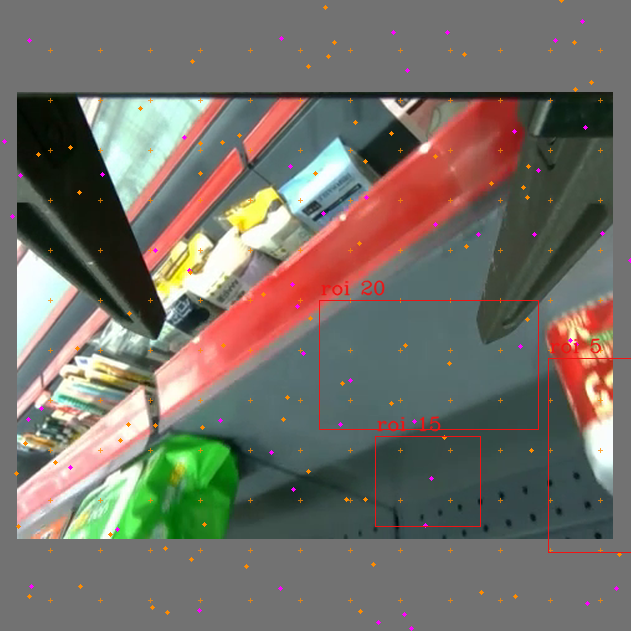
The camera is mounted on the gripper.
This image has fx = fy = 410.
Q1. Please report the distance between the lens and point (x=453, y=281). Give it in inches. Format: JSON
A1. {"result_in": 8.2}

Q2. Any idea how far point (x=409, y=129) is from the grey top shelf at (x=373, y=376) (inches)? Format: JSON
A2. {"result_in": 14.8}

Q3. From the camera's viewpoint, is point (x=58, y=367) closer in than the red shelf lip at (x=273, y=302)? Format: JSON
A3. {"result": false}

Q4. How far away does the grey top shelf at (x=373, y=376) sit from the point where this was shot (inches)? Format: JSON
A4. {"result_in": 10.8}

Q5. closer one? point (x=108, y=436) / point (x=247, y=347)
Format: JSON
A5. {"result": "point (x=247, y=347)"}

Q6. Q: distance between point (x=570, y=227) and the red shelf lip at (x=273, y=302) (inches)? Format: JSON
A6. {"result_in": 7.7}

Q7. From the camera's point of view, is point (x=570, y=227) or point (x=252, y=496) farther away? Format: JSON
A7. {"result": "point (x=252, y=496)"}

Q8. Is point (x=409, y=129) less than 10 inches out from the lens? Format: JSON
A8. {"result": false}

